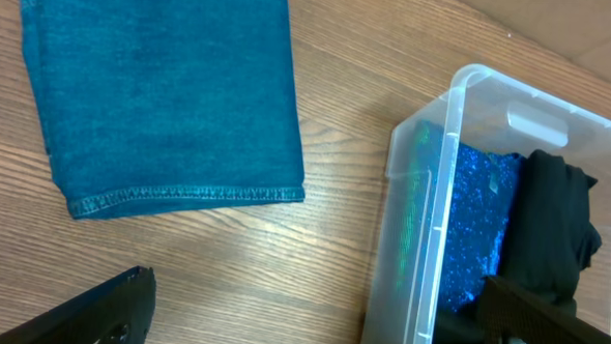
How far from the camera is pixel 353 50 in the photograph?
1.367 ft

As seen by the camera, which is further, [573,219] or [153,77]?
[573,219]

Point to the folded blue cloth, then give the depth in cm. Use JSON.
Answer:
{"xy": [159, 84], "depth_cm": 29.1}

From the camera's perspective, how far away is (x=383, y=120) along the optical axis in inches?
16.35

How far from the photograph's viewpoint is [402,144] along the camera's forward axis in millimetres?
379

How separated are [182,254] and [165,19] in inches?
8.60

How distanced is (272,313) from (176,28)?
289 mm

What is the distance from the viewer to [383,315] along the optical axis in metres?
0.31

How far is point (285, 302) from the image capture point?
355 mm

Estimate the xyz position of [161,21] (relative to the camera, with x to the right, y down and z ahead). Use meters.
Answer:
(-0.127, -0.133, 0.296)

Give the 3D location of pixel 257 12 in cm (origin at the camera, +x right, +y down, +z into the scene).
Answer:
(-4.6, -15.5, 32.5)

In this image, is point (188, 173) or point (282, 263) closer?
point (188, 173)

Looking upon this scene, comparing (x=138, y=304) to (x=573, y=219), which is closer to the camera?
(x=138, y=304)

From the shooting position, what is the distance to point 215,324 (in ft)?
1.09

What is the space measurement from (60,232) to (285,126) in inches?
8.83

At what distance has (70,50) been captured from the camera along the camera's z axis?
279mm

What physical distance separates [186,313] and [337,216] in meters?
0.18

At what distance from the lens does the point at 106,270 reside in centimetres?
31.3
